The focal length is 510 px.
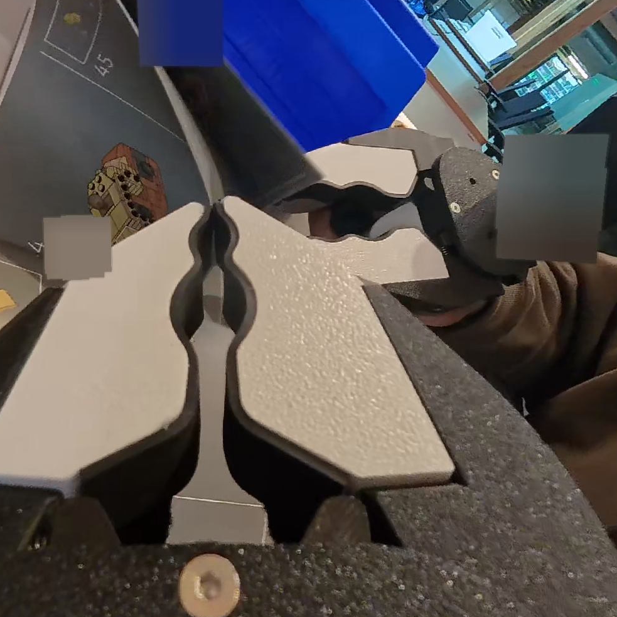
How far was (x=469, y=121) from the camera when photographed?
1.870 metres

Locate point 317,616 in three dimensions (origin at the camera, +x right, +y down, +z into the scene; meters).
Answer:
(0.000, 0.028, 0.053)

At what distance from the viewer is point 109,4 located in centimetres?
12.0

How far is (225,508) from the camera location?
174mm

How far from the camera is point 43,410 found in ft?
0.226

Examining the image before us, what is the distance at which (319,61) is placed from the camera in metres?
0.303

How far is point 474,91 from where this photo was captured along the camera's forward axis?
2.678 m

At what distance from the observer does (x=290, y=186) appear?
0.476 feet

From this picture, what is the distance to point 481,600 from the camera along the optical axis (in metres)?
0.057

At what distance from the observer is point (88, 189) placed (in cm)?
15.7
